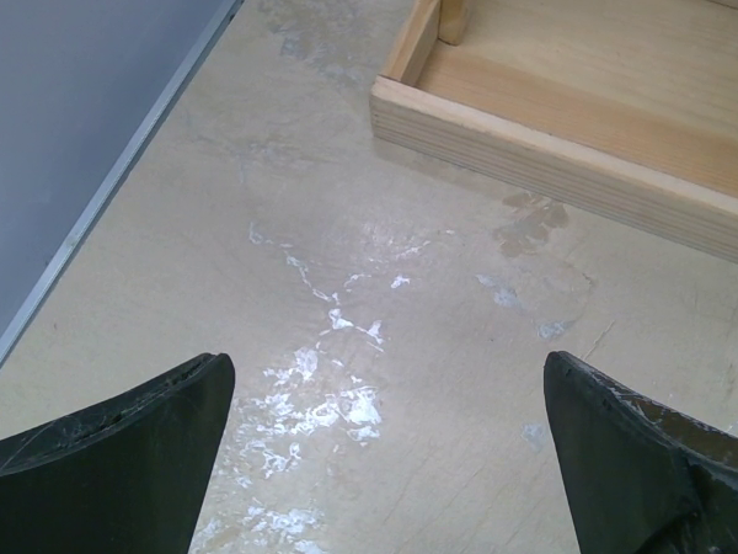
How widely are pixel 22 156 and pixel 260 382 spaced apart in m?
0.22

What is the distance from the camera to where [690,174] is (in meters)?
0.37

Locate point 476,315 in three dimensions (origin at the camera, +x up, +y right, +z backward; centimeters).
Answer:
(-2.6, 7.3, -35.4)

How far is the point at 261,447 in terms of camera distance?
1.111 feet

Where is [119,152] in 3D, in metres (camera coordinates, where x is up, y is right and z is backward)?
(0.100, -0.199, -0.439)

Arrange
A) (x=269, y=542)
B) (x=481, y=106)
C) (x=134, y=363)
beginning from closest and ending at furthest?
(x=269, y=542) → (x=134, y=363) → (x=481, y=106)

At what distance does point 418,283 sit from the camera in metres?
0.36

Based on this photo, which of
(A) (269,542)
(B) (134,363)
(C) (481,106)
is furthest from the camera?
(C) (481,106)

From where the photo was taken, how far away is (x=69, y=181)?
16.18 inches

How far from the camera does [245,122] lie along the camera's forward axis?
41.0cm

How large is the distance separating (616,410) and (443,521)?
256 mm

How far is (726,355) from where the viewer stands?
33.5 centimetres

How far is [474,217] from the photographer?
375mm

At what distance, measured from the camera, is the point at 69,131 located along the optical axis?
1.300 feet

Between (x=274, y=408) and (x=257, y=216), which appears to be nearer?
(x=274, y=408)

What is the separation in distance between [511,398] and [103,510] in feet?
0.93

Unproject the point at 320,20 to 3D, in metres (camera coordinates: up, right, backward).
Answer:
(0.210, -0.039, -0.435)

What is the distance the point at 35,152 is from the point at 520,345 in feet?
1.17

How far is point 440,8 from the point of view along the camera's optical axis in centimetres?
38.3

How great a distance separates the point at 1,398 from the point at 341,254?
23.8 centimetres

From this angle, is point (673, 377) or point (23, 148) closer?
point (673, 377)

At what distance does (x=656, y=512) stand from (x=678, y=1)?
1.575ft
